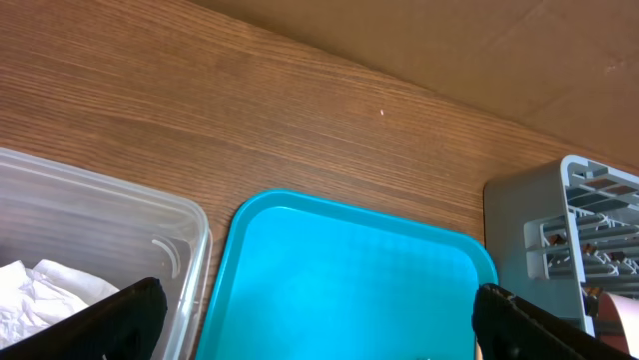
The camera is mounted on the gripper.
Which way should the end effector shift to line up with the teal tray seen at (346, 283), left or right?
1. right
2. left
1

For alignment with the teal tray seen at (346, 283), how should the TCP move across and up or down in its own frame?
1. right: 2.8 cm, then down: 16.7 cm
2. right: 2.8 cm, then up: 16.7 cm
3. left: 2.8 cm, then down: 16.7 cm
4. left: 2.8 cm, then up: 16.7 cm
1

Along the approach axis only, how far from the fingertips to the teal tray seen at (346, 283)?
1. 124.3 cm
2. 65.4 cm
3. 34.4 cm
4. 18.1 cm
4

